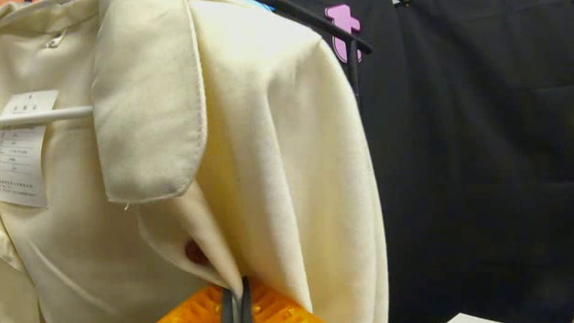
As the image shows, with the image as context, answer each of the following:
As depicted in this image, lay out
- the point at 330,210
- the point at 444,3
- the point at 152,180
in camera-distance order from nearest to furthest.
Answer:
the point at 152,180
the point at 330,210
the point at 444,3

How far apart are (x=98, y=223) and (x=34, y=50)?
164 millimetres

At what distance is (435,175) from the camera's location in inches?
48.47

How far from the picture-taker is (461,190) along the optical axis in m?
1.136

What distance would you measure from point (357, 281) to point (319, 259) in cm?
2.4

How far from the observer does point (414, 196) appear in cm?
129.2

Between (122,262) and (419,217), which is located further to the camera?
(419,217)

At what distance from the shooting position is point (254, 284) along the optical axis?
12.7cm

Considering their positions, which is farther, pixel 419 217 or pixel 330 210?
pixel 419 217

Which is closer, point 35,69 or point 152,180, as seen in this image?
point 152,180

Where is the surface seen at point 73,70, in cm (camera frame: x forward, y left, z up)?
(15.5, 14.6, 7.1)

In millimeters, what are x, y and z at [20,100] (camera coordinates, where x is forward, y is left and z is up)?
(146, 196, 49)

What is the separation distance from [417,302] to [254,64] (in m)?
1.524

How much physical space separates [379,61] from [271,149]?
1.251m

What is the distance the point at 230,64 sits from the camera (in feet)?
0.379

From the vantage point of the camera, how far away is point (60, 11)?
0.476ft

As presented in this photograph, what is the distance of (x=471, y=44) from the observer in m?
1.071

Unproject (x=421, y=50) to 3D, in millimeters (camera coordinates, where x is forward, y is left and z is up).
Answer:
(1255, -696, 590)

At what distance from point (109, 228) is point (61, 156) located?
64mm

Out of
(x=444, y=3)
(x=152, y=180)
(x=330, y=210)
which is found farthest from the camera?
(x=444, y=3)

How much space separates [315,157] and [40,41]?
0.228 metres

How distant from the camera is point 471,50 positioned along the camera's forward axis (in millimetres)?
1073

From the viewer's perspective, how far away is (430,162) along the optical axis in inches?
49.12
